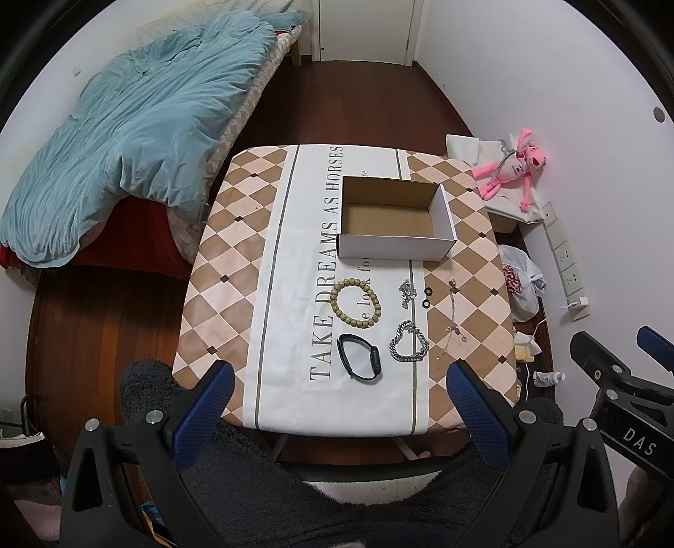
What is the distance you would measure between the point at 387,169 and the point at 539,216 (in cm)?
71.9

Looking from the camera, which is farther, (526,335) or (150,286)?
(150,286)

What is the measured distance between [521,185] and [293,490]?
1.185m

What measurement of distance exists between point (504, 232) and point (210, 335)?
1.138 metres

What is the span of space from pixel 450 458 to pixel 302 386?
296mm

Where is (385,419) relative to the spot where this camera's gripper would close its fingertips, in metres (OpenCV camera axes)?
(0.068, 0.155, 0.201)

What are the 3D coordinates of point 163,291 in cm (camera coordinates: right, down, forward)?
(-69.9, 1.7, 86.2)

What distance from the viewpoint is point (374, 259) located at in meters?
0.426

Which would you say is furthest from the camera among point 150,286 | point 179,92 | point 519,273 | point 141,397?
point 150,286

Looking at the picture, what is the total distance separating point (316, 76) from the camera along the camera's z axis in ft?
5.118

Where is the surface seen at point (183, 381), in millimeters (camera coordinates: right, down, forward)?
(-247, 151, 338)

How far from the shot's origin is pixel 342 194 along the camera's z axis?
1.381ft

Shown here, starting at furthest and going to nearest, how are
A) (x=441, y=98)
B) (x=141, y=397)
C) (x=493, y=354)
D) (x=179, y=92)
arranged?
(x=441, y=98) > (x=179, y=92) > (x=493, y=354) > (x=141, y=397)

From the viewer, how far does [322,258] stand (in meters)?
0.424

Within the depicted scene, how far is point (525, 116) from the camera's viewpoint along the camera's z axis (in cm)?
68.9

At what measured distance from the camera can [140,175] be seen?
1.203ft

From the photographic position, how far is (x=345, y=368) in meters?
0.357

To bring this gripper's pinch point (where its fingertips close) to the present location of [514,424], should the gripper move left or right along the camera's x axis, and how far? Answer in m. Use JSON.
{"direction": "right", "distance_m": 0.057}

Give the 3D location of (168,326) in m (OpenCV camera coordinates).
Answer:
(-0.640, 0.151, 0.814)

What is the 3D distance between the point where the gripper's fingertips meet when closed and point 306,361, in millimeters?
247

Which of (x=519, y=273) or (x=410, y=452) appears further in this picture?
(x=519, y=273)

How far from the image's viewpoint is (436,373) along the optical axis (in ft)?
1.167

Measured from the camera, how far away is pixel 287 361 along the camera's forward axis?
1.184ft

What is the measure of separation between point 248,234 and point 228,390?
383mm

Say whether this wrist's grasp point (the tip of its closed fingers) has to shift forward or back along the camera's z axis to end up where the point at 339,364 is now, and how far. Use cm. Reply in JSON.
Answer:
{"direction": "forward", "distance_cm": 23.1}

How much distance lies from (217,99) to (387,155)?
0.467 meters
